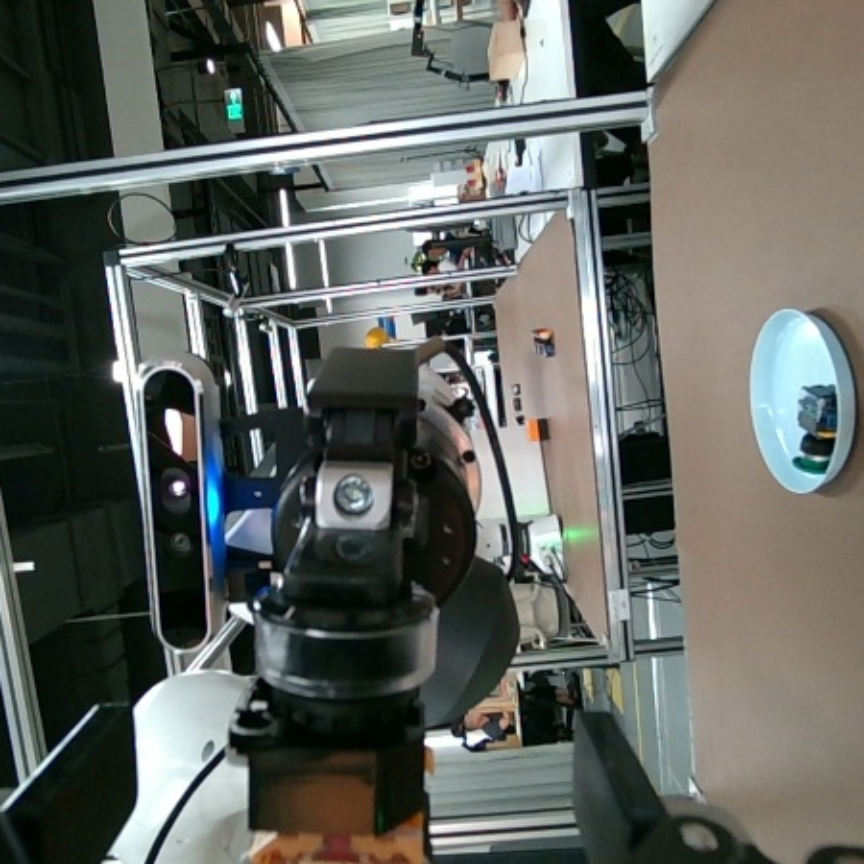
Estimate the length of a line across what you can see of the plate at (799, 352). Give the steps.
Physical size ≈ 17.7 cm
Edges: (803, 313), (803, 492)
Size in the image = 492 - 313 = 179 px
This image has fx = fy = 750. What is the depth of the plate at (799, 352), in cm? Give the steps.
Depth = focal length · physical size / size in the image = 750 · 17.7 / 179 = 74.2 cm
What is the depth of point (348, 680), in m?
0.181
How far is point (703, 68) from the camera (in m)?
0.928
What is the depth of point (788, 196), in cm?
74.2
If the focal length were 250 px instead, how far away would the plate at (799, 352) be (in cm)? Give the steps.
Depth = focal length · physical size / size in the image = 250 · 17.7 / 179 = 24.7 cm
